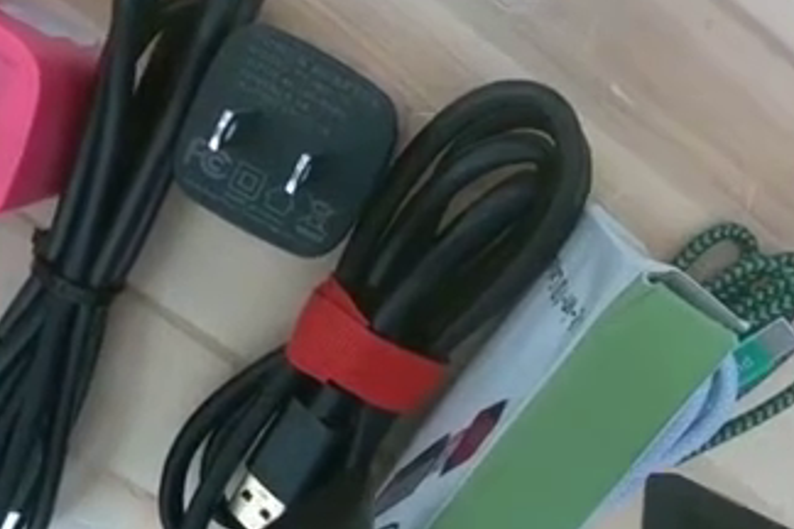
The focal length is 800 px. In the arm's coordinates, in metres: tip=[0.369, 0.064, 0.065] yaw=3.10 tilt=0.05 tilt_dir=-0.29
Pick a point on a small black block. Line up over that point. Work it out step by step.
Small black block: at (312, 111)
Spot straight below the gripper: (514, 500)
Gap right in the image ≈ -0.034 m
Gap up in the image ≈ 0.049 m
Image right, in the arm's axes = (cos(yaw), sin(yaw)) = (cos(3.10), sin(3.10)) = (-0.999, 0.042)
Image up, in the arm's axes = (-sin(yaw), cos(yaw)) = (-0.042, -0.999)
Move = gap right × image right + gap up × image up = -0.034 × (-0.999, 0.042) + 0.049 × (-0.042, -0.999) = (0.032, -0.050) m
Goal = tip + move = (0.369, 0.064) + (0.032, -0.050) = (0.401, 0.014) m
Length of the move = √(0.032² + (-0.050)²) = 0.059 m
Lined up to begin with (within 0.02 m)? 0.059 ≥ 0.02, so no
